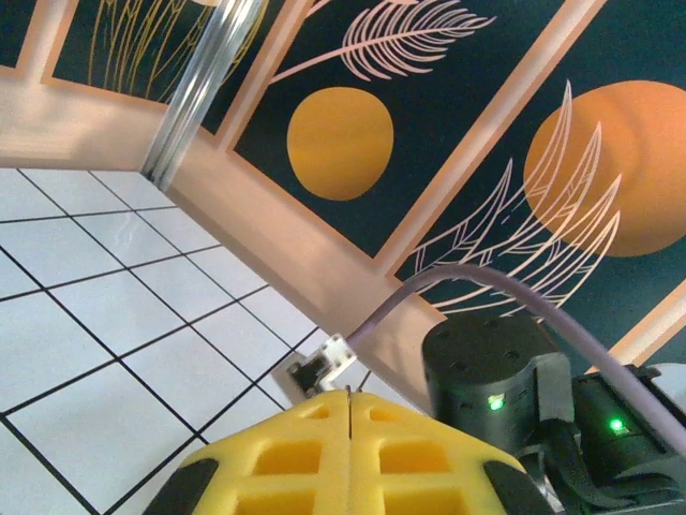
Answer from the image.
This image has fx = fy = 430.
Input: Compare the depth of the spot at (264, 148) and the spot at (604, 159); which is closer to the camera? Format: JSON
Output: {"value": "spot at (604, 159)"}
Input: Compare the depth of the spot at (445, 17) and the spot at (222, 353); which is closer to the camera? Format: JSON
Output: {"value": "spot at (222, 353)"}
Input: Report the depth value at the spot at (616, 63). Use m. Format: JSON
Output: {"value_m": 0.539}
Input: From this vantage point, how far off is the spot at (675, 218)? Use m. Format: JSON
Output: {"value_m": 0.550}
Input: So how far away from us is the spot at (97, 220) in this picture? Use m. Format: JSON
Output: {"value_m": 0.529}
Input: What distance separates the spot at (264, 148) from the spot at (616, 63)? Use m. Format: JSON
Output: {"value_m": 0.518}
Input: Using depth, how far is the spot at (445, 17) from the spot at (222, 353)? Use m. Format: JSON
Output: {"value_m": 0.538}
Input: Length of the straight line joining the spot at (604, 159) and the spot at (675, 218)? Use m. Format: JSON
Output: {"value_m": 0.119}
